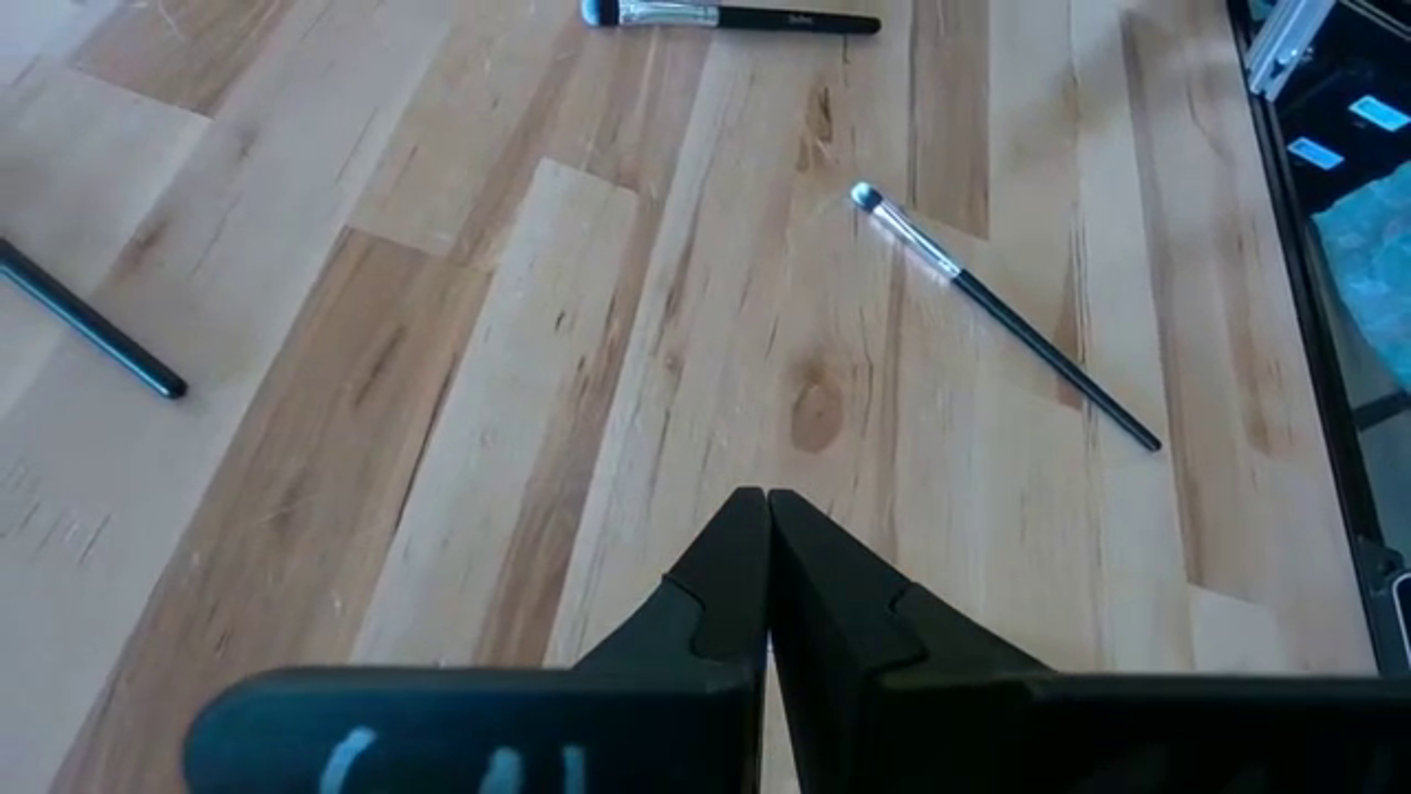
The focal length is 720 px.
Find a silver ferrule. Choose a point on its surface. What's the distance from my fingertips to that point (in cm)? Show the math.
Where the fingertips would meet: at (776, 528), depth ≈ 11.0 cm
Silver ferrule: at (889, 212), depth ≈ 27.0 cm
Ahead = object depth - fingertip depth = 27.0 - 11.0 = 16.0 cm
Right of the fingertips ≈ 5.8 cm
Down from the fingertips ≈ -9.1 cm
Total distance = √(ahead² + right² + down²) = √(16.0² + 5.8² + (-9.1)²) = 19.3 cm
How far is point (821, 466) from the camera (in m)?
0.225
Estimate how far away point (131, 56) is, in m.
0.200
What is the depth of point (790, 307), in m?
0.244
